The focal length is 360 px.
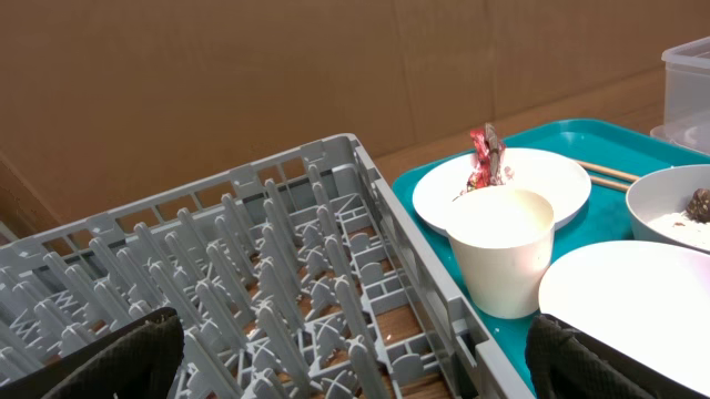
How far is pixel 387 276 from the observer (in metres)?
0.341

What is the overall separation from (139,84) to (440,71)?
0.457 m

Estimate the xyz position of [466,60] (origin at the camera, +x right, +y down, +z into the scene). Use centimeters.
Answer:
(17.7, -22.5, 57.6)

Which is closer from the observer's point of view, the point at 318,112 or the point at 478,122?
the point at 318,112

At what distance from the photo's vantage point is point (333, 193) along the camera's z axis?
48.5cm

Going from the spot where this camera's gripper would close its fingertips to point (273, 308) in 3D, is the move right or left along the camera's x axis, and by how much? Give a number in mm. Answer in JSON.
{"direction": "left", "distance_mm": 53}

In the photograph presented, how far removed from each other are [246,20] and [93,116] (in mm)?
273

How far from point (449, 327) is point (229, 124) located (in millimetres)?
484

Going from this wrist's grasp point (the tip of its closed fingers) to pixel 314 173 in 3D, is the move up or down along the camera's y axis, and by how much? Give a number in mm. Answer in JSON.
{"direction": "up", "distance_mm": 69}

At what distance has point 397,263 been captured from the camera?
316mm

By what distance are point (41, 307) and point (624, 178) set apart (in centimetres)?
64.5

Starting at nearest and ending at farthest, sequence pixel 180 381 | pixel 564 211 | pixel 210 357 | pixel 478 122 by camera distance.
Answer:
pixel 210 357 → pixel 180 381 → pixel 564 211 → pixel 478 122

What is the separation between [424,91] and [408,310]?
15.51 inches

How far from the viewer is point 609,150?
0.439 metres

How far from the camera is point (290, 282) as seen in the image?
35.0 cm

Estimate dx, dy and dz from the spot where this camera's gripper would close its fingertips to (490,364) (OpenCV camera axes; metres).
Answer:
(0.058, 0.035, 0.056)

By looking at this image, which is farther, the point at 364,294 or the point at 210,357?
the point at 364,294

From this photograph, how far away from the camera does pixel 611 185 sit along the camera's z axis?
0.377 meters

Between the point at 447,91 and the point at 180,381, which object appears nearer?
the point at 180,381

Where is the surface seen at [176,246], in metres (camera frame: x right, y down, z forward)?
(-0.186, 0.048, 0.373)

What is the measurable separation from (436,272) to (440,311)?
0.023 meters

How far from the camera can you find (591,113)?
561mm

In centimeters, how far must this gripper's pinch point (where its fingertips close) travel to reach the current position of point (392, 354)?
18.4

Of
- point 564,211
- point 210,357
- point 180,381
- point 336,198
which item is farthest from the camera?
point 336,198

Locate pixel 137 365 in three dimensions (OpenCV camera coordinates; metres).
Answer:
(-0.047, 0.035, 0.076)

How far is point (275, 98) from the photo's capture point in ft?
1.823

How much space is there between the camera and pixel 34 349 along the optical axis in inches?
14.79
